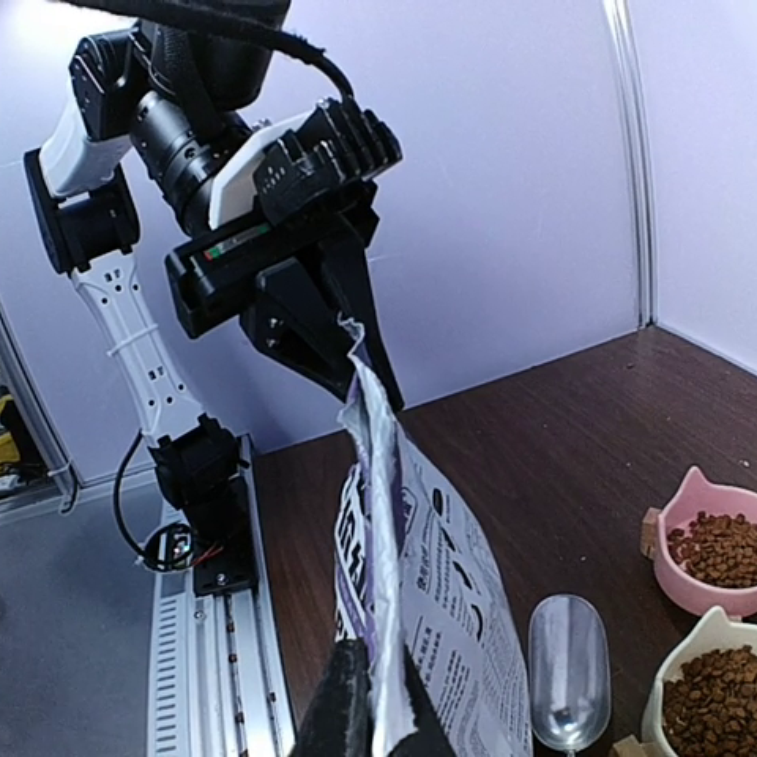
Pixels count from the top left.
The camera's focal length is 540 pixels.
[request] From the jaws, how far left or right is the pink bowl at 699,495?
[reply] 30.3 cm to the right
[request] what's the forward distance to the scoop at 570,669 from the fingertips along the gripper's pointing direction
[reply] 14.7 cm
[request] Measured only along the gripper's pointing direction, how far away from the fingertips is the pink bowl?
[reply] 27.1 cm
[request] Where does the scoop at 570,669 lie vertically with respect to the gripper's line of approach, according to the wrist camera?
[reply] 23.1 cm down
[request] In the left-right direction, how far is the scoop at 570,669 from the fingers?
[reply] 14.4 cm to the right
